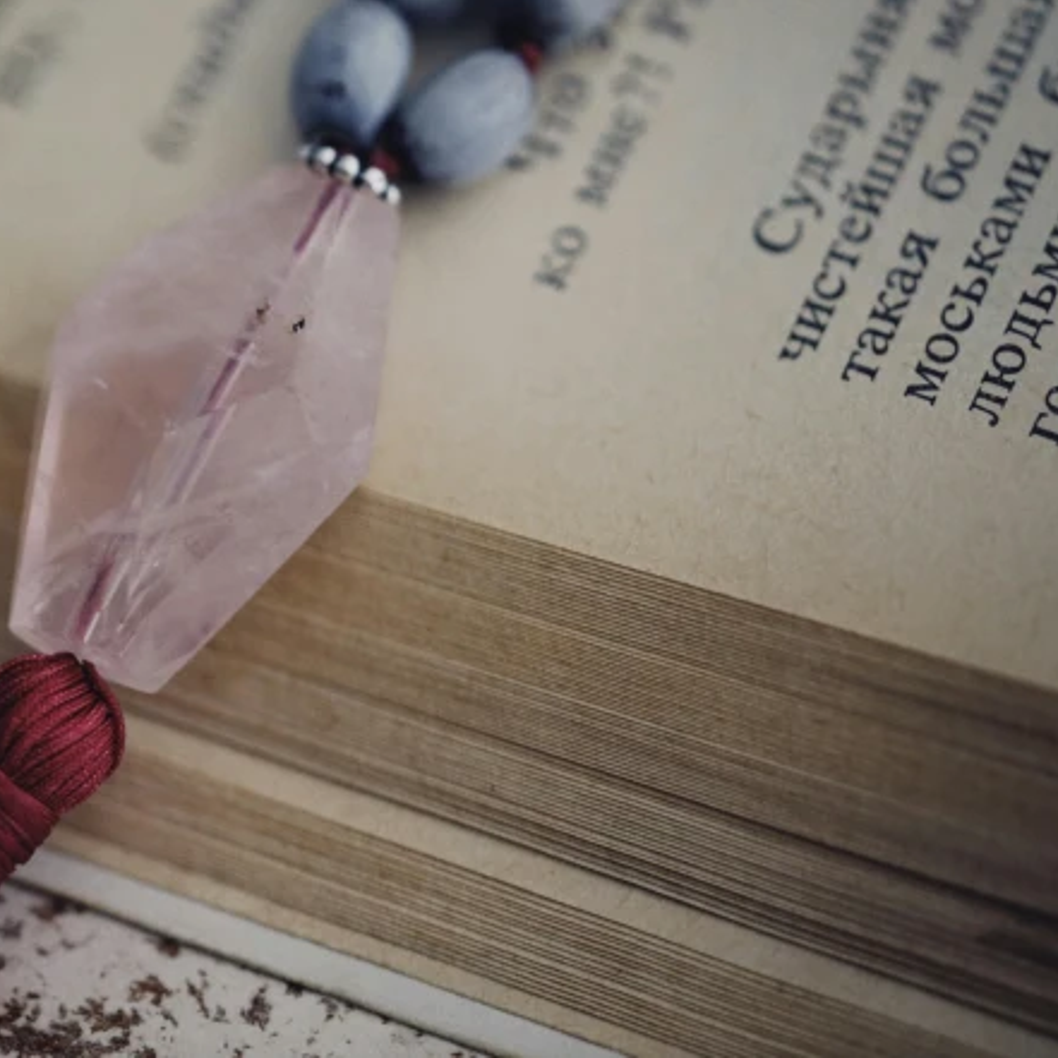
Input: does the camera sit more than 4 in from the surface at (867, 70)
Return a boolean.
Output: true
Input: How far is the faceted stone bead at (205, 421) from where the picture was taken?
Output: 5.9 in
Input: How far away does the surface at (116, 651) sit from the point where this was shot?
Output: 5.8 in
